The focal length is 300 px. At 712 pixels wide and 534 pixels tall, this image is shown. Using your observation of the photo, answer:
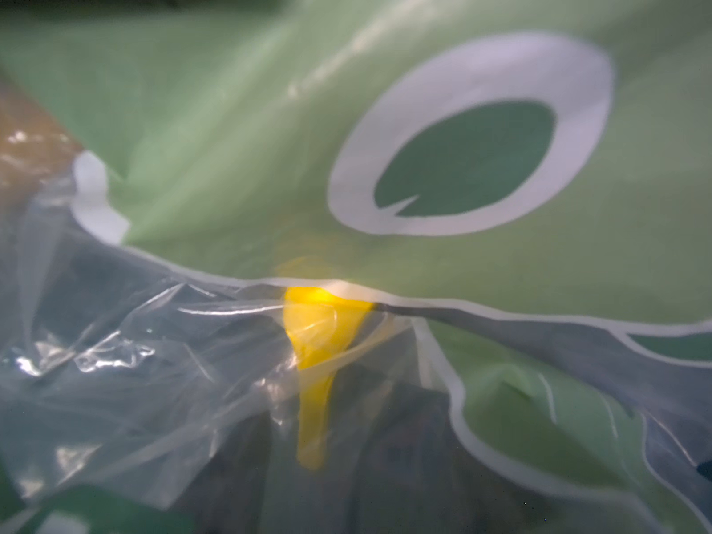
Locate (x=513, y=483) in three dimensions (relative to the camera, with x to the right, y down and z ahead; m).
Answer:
(0.034, 0.044, 0.067)

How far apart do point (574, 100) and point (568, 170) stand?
0.015 meters

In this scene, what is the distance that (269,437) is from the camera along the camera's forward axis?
0.087 metres

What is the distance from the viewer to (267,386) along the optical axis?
0.363ft

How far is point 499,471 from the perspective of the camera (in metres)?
0.070

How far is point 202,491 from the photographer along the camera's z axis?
6.4 centimetres

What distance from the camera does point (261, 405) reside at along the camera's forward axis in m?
0.108

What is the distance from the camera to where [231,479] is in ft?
0.221

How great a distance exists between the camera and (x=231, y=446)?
0.352ft

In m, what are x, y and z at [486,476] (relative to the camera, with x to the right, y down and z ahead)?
(0.028, 0.043, 0.068)

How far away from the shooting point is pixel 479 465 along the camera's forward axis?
71mm

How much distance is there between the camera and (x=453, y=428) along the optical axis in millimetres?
84

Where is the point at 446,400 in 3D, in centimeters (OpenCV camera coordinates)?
(2.8, 3.8, 9.4)
